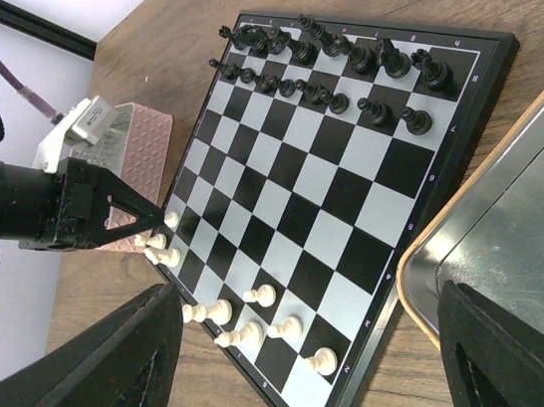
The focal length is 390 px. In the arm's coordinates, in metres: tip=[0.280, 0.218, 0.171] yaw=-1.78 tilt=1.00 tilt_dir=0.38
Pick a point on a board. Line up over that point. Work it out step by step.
Board: pixel (301, 198)
Going straight down, the gripper lands at: (497, 306)
Offset right in the picture ≈ -0.123 m
Offset up in the picture ≈ 0.076 m
Picture right, in the arm's axes = (cos(yaw), sin(yaw)) = (cos(-1.78), sin(-1.78)) = (-0.208, -0.978)
Picture up, in the arm's axes = (-sin(yaw), cos(yaw)) = (0.978, -0.208)
Move = offset right × picture right + offset up × picture up = -0.123 × (-0.208, -0.978) + 0.076 × (0.978, -0.208) = (0.100, 0.104) m
Goal = tip + move = (0.280, 0.218) + (0.100, 0.104) = (0.380, 0.322) m
Distance to move = √(0.100² + 0.104²) = 0.144 m
Lined up already (within 0.02 m)? 0.144 ≥ 0.02, so no
